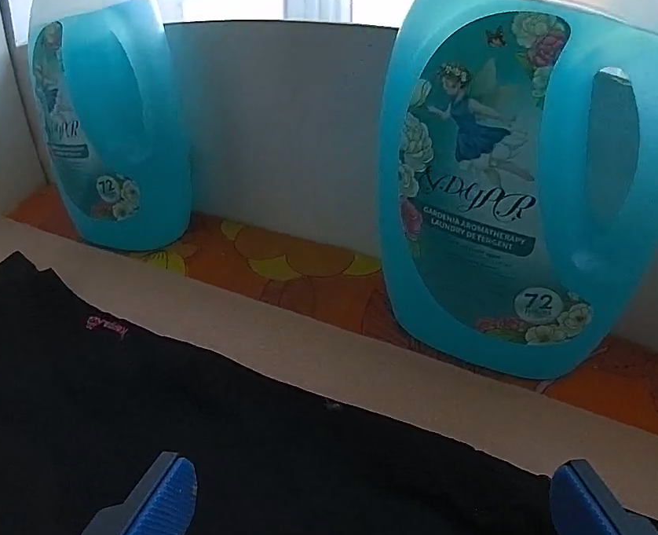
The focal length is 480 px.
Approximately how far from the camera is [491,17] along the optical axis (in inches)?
6.81

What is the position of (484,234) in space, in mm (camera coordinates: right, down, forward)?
(77, -18, 232)

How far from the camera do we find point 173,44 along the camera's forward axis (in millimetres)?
340

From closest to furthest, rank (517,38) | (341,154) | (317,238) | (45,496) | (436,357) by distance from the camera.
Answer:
(517,38)
(45,496)
(436,357)
(341,154)
(317,238)

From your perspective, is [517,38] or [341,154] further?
[341,154]

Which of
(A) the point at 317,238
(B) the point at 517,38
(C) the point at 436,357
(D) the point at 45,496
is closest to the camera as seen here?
(B) the point at 517,38

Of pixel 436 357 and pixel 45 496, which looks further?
pixel 436 357

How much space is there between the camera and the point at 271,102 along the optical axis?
33.7 cm

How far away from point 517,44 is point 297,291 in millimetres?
231

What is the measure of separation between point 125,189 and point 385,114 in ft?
0.76

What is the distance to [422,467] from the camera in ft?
0.73

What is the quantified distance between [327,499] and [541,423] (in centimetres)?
13.1

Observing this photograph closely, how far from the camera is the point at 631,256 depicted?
212 mm

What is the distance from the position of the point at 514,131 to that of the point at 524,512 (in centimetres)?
17.8

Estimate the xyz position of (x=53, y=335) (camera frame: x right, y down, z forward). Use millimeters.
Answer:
(-205, 44, 314)

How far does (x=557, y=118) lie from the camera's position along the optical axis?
18.3 cm

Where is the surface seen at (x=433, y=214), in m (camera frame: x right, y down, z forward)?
(0.053, -0.028, 0.244)

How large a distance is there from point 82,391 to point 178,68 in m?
0.25

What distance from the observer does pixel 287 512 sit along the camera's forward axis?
210mm

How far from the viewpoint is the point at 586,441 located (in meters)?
0.23

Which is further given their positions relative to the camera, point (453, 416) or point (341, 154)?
point (341, 154)

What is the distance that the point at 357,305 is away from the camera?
336 mm

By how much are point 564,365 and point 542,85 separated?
0.17 meters
